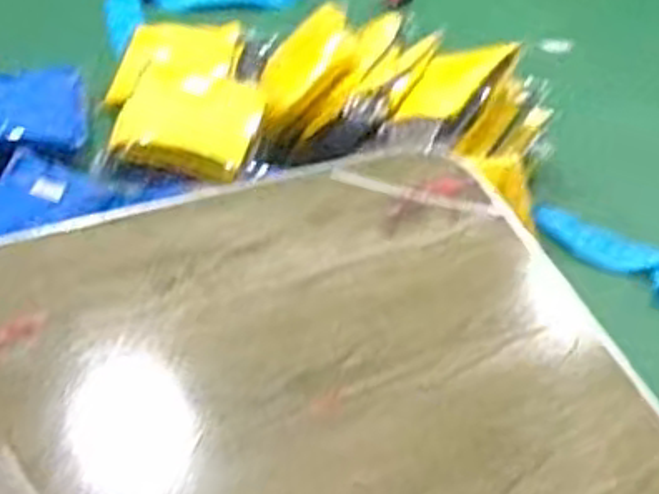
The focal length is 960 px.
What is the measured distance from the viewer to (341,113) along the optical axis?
58.43 inches

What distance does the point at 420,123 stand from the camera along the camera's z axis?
4.476ft

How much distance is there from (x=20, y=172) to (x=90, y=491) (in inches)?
37.11

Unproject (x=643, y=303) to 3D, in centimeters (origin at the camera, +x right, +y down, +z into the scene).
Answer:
(47.2, 8.5, 140.4)

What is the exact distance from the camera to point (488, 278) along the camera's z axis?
769mm

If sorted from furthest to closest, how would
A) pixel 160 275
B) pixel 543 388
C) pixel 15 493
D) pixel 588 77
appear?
pixel 588 77, pixel 160 275, pixel 543 388, pixel 15 493

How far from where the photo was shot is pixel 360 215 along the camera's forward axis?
2.714 ft

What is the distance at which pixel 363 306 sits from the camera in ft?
2.48

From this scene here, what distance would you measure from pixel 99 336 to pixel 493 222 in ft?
1.10

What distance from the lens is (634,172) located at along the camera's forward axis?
1.71 metres

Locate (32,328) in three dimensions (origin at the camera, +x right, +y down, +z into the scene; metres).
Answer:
(-0.220, 0.061, 0.735)

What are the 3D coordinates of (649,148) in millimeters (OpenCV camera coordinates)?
(593, -182, 1724)

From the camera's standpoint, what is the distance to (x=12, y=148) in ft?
4.98

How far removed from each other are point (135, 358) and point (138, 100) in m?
0.78

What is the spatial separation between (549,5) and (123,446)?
1813 millimetres

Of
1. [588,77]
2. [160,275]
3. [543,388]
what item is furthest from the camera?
[588,77]

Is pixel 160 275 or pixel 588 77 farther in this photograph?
pixel 588 77

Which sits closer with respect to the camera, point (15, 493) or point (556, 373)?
point (15, 493)

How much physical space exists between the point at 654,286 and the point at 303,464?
2.966ft

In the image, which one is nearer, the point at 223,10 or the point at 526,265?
the point at 526,265

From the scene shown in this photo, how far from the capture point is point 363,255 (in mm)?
796

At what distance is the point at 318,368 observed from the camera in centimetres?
71.1

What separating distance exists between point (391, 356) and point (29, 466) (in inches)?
10.26
